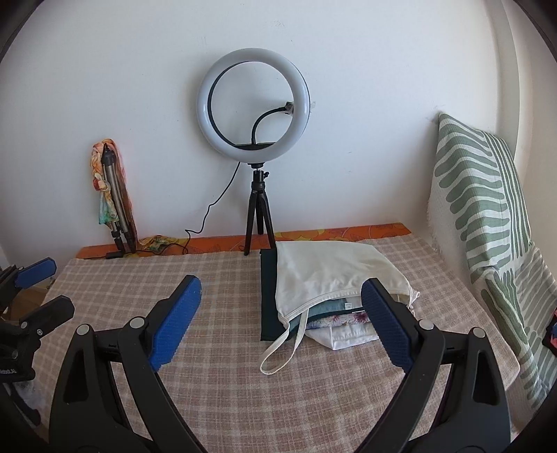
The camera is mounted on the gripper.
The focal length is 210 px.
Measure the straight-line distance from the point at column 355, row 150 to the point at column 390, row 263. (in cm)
32.1 cm

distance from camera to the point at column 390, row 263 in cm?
36.5 cm

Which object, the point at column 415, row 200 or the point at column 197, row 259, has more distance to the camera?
The point at column 415, row 200

